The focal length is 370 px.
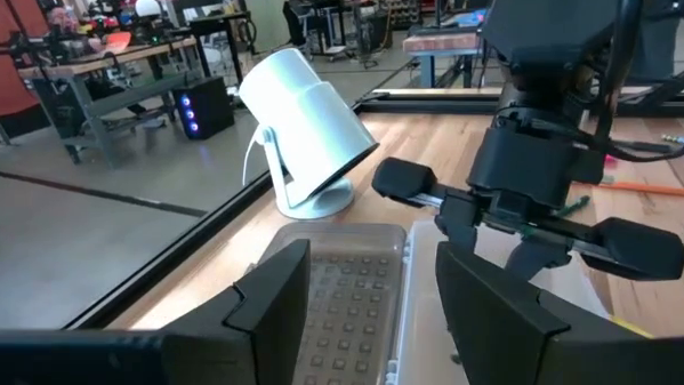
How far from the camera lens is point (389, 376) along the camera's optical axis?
23.0 centimetres

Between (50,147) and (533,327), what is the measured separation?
5476 mm

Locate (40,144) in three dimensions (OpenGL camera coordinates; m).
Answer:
(-3.667, 0.583, -4.498)

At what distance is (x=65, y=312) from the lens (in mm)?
1801

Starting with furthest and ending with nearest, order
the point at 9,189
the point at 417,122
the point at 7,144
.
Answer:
the point at 7,144
the point at 9,189
the point at 417,122

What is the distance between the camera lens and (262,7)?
5.347m

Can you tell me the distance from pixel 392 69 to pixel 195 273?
4600 mm

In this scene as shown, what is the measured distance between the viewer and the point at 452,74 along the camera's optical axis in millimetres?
2111

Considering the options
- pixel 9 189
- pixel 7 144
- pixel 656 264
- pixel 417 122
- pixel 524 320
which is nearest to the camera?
pixel 524 320

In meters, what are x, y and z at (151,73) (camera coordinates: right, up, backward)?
(-2.131, 1.327, -4.143)

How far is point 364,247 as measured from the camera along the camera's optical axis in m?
0.385

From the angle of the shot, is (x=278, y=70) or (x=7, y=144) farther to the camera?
(x=7, y=144)

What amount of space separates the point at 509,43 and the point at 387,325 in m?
0.218

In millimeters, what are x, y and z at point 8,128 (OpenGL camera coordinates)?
(-4061, 779, -4513)

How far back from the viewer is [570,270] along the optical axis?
286 millimetres

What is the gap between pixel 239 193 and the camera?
0.514 m

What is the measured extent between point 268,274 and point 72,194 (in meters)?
3.707

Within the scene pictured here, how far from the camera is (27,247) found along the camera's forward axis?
239.9cm

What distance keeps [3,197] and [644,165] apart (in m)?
4.290

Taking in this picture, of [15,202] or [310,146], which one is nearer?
[310,146]

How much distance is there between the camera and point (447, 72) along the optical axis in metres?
2.004

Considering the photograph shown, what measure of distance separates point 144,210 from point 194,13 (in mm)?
2801

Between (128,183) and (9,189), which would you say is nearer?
(128,183)
